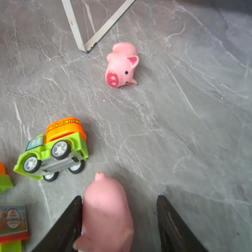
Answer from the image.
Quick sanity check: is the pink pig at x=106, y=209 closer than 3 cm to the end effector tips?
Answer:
Yes
